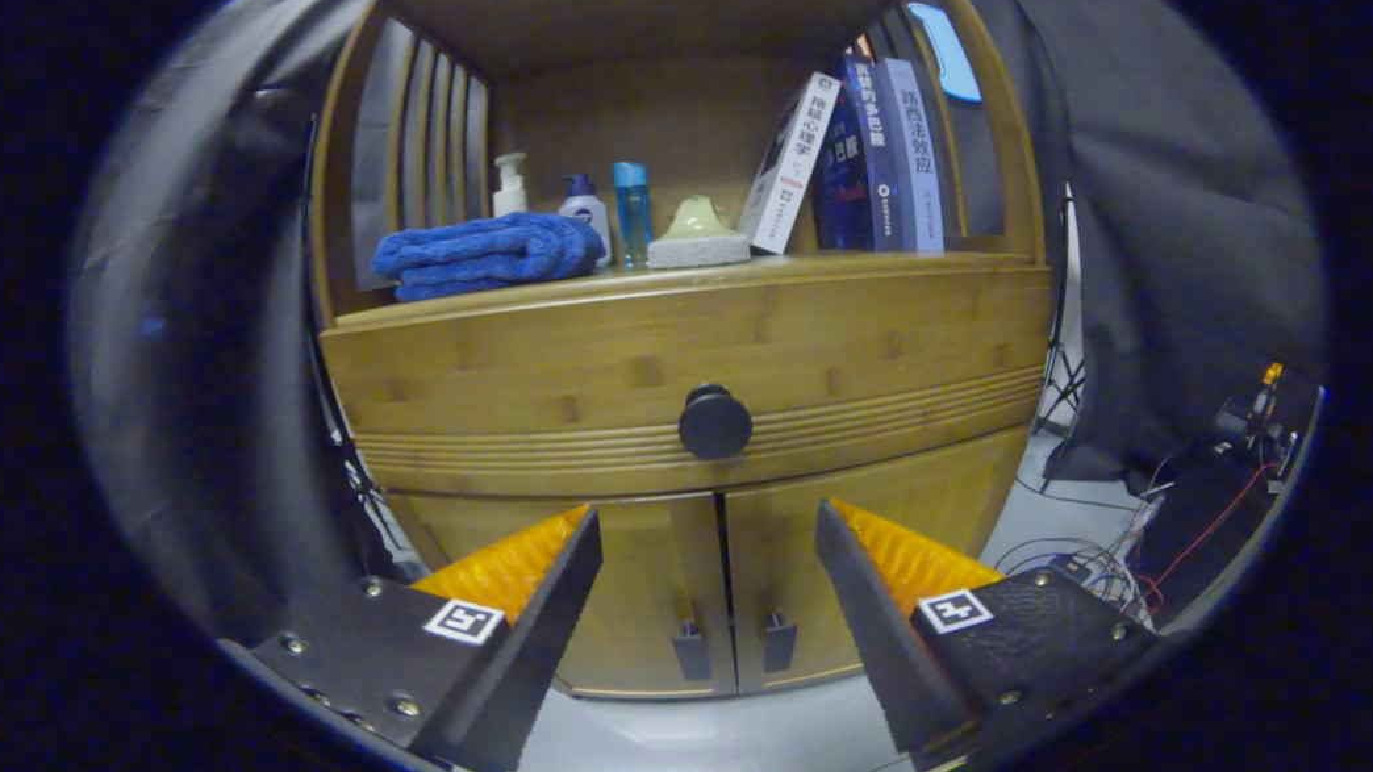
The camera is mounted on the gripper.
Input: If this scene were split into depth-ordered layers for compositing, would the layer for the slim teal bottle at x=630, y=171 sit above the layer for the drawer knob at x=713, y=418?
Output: No.
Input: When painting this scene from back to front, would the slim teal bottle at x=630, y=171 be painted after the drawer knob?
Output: No.
